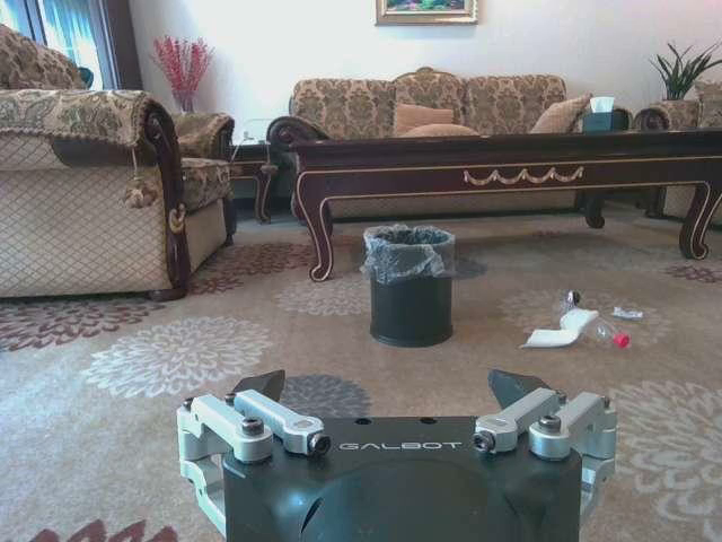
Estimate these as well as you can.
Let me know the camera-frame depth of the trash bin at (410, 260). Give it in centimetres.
Approximately 107.1 cm.
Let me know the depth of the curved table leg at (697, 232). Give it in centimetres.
Approximately 176.6 cm.
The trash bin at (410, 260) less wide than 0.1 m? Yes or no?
no
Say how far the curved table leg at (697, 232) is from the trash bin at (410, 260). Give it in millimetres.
About 1418 mm, straight-line.
